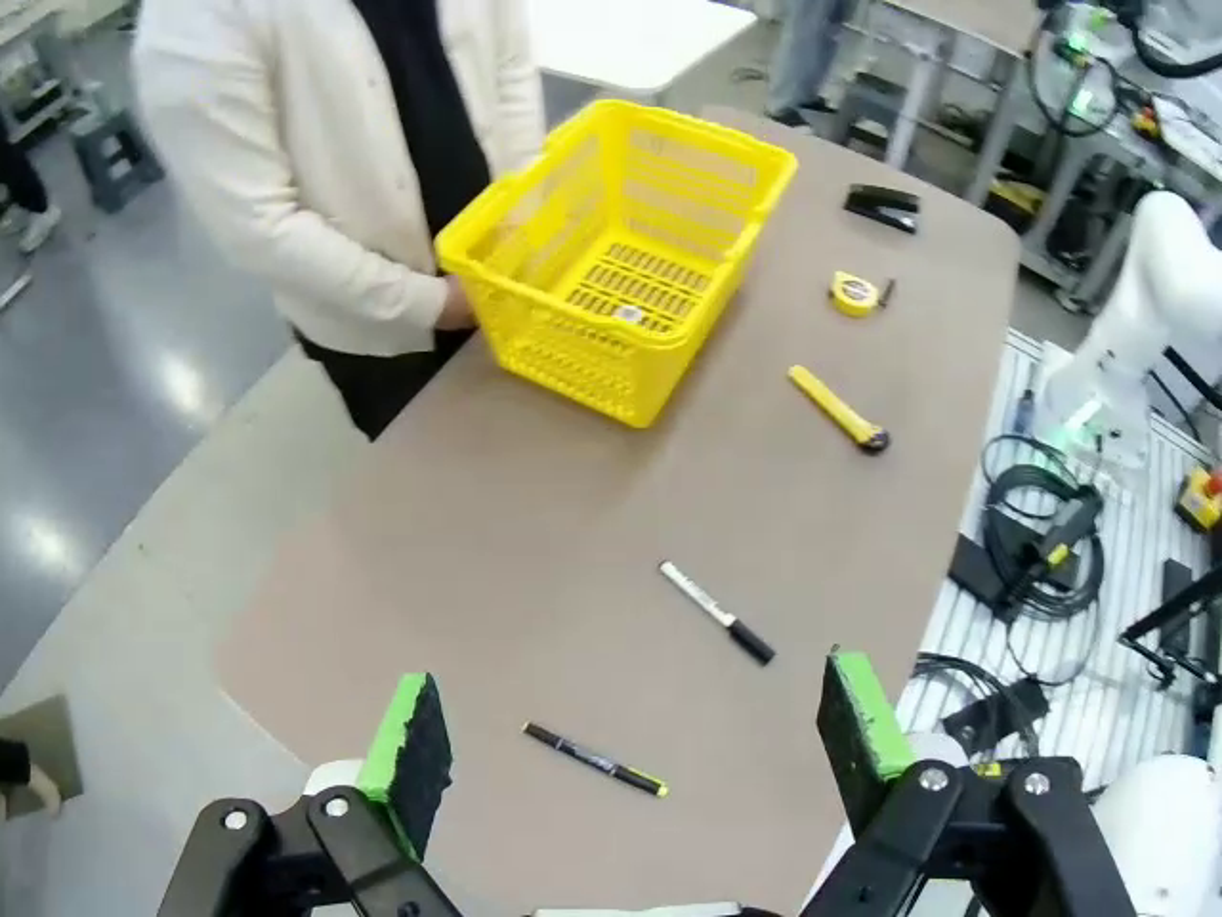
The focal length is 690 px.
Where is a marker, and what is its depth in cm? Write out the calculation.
Location: (739, 631)
Edge pixels: (663, 562), (770, 660)
Size in the image = √((770 - 663)² + (660 - 562)²) = 145 px
Real size ≈ 13.8 cm
Distance = focal length × real size / size in the image = 690 × 13.8 / 145 = 65.7 cm
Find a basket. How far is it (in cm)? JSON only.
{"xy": [600, 258], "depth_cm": 87.4}
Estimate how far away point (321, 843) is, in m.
0.10
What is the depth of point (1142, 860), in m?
0.28
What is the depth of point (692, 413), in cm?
75.5
